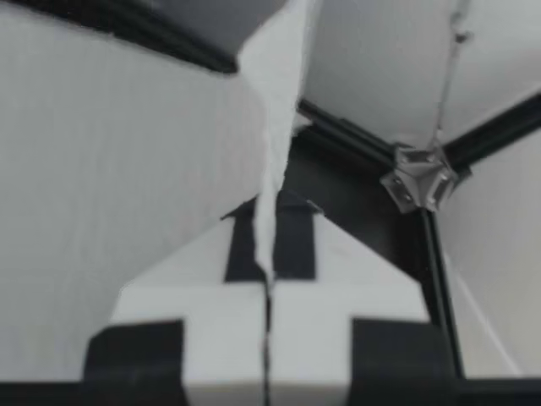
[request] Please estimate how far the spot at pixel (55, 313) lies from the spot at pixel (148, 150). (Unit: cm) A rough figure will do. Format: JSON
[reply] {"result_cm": 12}
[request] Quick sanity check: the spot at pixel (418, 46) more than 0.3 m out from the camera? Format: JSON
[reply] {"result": true}
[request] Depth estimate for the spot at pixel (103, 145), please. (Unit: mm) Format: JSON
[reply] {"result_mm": 318}
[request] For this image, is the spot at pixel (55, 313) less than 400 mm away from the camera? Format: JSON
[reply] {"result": true}
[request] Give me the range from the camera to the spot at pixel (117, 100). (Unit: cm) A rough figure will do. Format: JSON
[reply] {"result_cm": 34}
